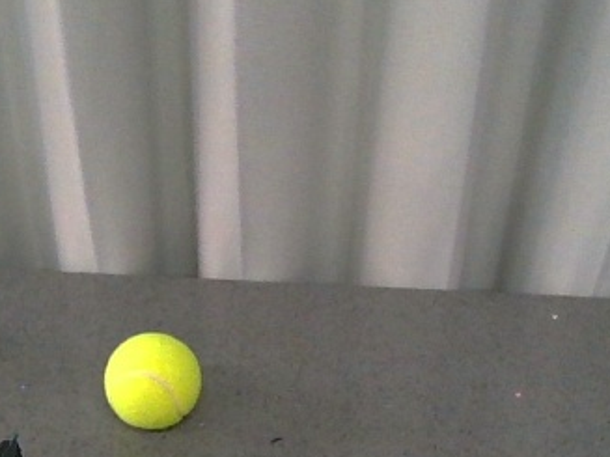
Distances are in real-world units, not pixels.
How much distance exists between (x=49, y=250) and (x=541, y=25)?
1.648 ft

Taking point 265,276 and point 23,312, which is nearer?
point 23,312

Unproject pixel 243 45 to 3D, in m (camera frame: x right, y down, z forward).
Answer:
(-0.051, -0.149, 0.624)

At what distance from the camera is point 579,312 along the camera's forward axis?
0.70m

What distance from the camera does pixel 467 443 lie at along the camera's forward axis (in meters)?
0.52

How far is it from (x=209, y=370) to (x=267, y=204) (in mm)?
179

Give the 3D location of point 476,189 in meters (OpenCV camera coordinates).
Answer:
(0.156, -0.035, 0.696)

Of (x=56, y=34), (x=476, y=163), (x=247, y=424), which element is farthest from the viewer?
(x=476, y=163)

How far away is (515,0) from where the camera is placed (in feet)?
2.08

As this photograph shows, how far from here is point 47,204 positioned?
711 mm

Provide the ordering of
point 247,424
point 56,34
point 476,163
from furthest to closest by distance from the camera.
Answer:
1. point 476,163
2. point 56,34
3. point 247,424

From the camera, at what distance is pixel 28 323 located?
2.077 ft

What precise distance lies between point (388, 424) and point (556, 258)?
28.1 centimetres

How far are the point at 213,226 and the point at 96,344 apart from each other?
16.4 cm

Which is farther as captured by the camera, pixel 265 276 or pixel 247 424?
pixel 265 276

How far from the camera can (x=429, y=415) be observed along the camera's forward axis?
0.55 meters

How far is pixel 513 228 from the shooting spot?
2.398ft

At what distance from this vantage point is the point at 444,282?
728 millimetres

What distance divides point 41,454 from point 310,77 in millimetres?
375

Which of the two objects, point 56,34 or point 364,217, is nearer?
point 56,34

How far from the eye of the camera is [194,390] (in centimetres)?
51.4

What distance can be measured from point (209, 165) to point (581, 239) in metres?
0.35

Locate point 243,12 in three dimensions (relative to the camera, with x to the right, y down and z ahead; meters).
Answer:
(-0.050, -0.172, 0.612)
